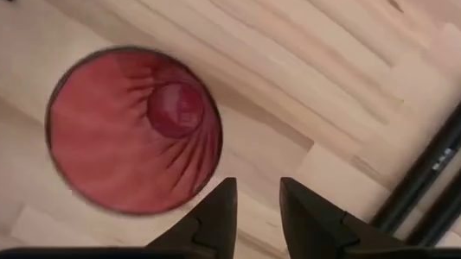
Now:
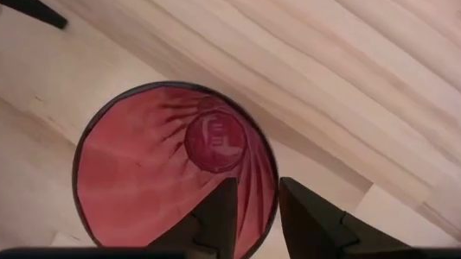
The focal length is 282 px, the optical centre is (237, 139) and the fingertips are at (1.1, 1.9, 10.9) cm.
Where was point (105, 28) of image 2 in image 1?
[56, 0]
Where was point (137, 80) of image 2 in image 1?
[94, 50]
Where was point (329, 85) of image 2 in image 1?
[274, 55]
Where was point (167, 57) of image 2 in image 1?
[120, 28]
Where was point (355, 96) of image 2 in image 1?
[296, 64]
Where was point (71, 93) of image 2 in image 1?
[25, 66]
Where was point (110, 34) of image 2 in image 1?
[61, 7]
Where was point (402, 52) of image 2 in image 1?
[335, 25]
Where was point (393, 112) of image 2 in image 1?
[328, 78]
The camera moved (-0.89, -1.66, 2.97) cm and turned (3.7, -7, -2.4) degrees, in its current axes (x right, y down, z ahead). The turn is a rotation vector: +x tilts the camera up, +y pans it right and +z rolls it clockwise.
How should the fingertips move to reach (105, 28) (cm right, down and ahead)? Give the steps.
In image 1: (56, 0)
Lens distortion: small
With the camera's turn undone = (56, 0) rotated by (-3.7, 7, 2.4) degrees = (110, 24)
Disparity in x = 110 - 105 = 5 px, too small to triangulate
Depth by eye ~ 27.0 cm
Right of the camera ~ -12.7 cm
Down from the camera ~ -10.8 cm
Offset = (right, down, depth) - fingertips = (-12.7, -10.8, 27.0) - (1.1, 1.9, 10.9) = (-13.8, -12.7, 16.1) cm
Between the fingers? no
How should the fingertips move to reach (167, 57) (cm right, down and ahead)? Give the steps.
In image 1: (120, 28)
Lens distortion: small
With the camera's turn undone = (120, 28) rotated by (-3.7, 7, 2.4) degrees = (165, 49)
Disparity in y = 49 - 57 = -8 px, too small to triangulate
Depth by eye ~ 27.0 cm
Right of the camera = (x - centre x) * depth / focal length = (167 - 237) * 27.0 / 282 = -6.7 cm
Down from the camera = (y - centre y) * depth / focal length = (57 - 139) * 27.0 / 282 = -7.9 cm
Offset = (right, down, depth) - fingertips = (-6.7, -7.9, 27.0) - (1.1, 1.9, 10.9) = (-7.8, -9.8, 16.1) cm
Between the fingers? no
